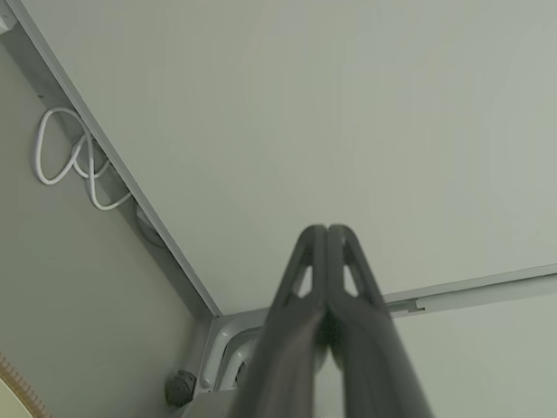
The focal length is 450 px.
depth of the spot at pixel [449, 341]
90.4 centimetres.

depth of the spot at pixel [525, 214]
70.9 centimetres.

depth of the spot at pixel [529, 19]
54.6 centimetres.

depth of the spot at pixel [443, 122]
64.4 centimetres.

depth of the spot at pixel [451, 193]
70.7 centimetres.

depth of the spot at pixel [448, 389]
99.2 centimetres.

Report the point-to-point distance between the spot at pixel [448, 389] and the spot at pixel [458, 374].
6.0 centimetres.

